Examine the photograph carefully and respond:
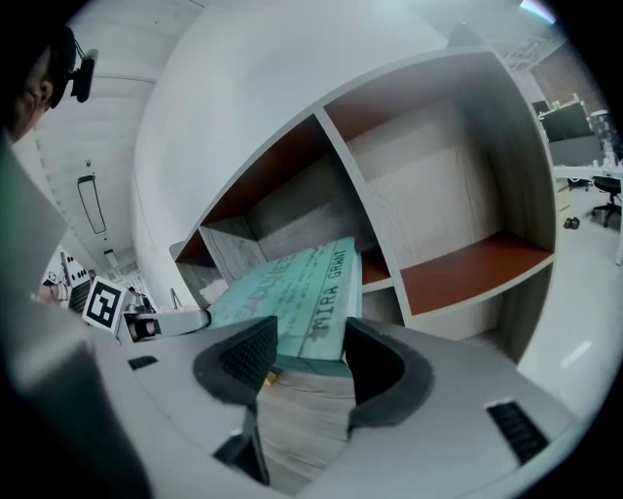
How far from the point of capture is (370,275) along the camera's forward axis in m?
0.18

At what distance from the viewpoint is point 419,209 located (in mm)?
221

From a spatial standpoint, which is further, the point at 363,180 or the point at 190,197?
the point at 190,197

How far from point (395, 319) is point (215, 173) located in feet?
2.06

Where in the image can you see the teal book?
(302,283)

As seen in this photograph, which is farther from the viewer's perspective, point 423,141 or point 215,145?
point 215,145

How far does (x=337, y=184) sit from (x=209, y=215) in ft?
0.84

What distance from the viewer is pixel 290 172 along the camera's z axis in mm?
262

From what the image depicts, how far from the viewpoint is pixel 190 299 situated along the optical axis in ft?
2.80

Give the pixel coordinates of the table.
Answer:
(302, 418)

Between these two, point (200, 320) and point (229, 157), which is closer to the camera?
point (200, 320)

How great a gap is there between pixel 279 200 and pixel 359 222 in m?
0.18

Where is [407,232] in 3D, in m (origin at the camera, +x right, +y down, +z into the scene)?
(0.175, -0.027, 0.242)

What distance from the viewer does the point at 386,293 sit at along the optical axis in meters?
0.29

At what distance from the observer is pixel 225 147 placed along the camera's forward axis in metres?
0.32

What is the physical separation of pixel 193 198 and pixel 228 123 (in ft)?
1.00

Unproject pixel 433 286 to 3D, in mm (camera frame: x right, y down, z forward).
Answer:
(181, 58, 178)

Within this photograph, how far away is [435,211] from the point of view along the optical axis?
0.21m

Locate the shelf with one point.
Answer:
(468, 262)

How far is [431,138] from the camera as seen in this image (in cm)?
17.1
